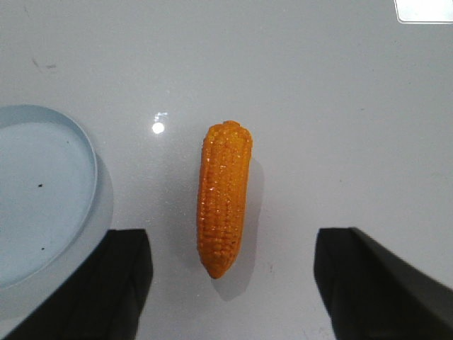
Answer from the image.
Okay, and how long is the corn at (227, 144)?
(A) 6.9 cm (B) 13.7 cm
(B)

Distance of the corn at (227, 144) from the lens?
(A) 30.4 cm (B) 13.9 cm
(A)

Is the breadth of the corn at (227, 144) smaller than 2 cm?
(A) Yes (B) No
(B)

